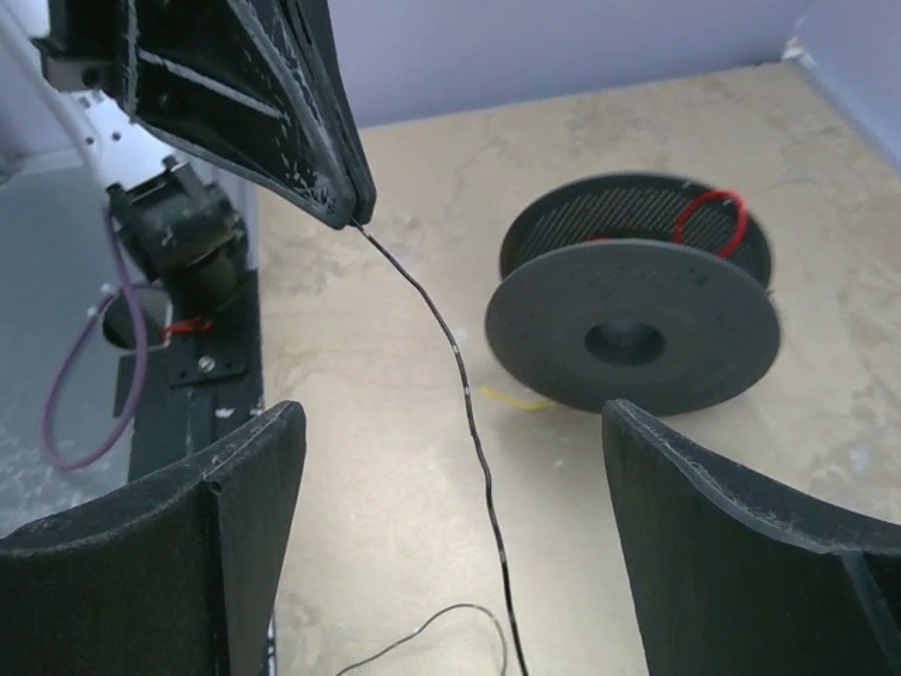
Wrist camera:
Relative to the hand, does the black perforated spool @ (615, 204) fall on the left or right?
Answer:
right
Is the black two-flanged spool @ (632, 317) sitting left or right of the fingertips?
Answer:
right
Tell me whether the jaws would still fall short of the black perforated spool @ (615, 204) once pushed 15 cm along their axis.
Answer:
Yes.
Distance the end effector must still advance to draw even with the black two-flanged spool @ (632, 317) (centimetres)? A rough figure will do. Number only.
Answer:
19
